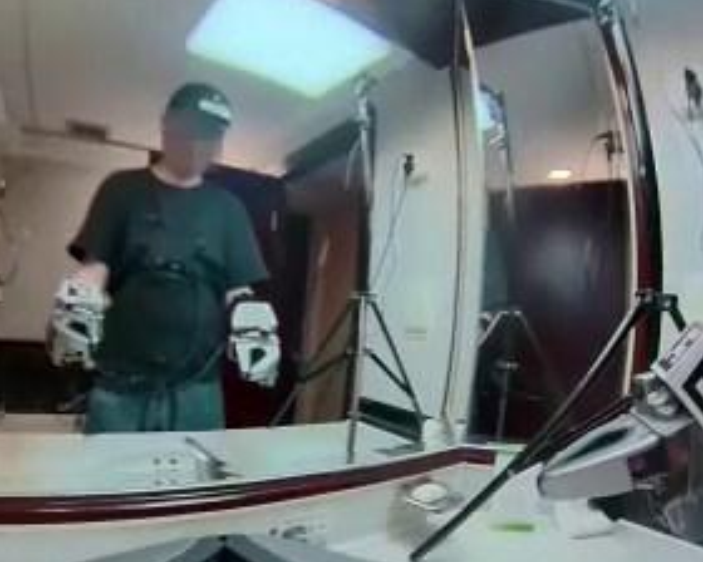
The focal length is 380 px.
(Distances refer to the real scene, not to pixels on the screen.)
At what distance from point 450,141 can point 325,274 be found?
3.191ft

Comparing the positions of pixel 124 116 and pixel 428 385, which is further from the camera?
pixel 124 116

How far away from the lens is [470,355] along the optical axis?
1057 millimetres

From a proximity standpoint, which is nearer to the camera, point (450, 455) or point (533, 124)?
point (450, 455)

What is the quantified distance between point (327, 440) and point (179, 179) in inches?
32.99

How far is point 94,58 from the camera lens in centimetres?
124.0

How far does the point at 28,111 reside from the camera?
55.45 inches

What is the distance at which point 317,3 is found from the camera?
75.8 centimetres

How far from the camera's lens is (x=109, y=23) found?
3.586 ft

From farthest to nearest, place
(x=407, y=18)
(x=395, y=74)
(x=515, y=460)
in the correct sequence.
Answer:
(x=395, y=74) > (x=407, y=18) > (x=515, y=460)

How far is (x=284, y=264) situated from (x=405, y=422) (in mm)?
1242

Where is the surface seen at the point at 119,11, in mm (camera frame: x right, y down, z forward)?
(-720, -1002, 1055)

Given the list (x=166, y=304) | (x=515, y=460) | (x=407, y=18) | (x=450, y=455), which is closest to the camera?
(x=515, y=460)

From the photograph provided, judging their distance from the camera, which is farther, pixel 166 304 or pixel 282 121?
pixel 282 121

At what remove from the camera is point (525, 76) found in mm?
1072

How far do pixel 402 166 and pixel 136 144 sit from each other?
154.3 centimetres

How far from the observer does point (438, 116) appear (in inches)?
48.88

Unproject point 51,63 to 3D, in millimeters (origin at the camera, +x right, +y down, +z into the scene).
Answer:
(-1155, -994, 1186)

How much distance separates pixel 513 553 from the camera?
0.544 meters

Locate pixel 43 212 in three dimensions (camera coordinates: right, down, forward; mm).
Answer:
(-1707, -477, 1709)

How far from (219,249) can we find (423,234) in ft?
2.029

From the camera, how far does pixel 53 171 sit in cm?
175.8

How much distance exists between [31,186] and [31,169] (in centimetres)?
10.8
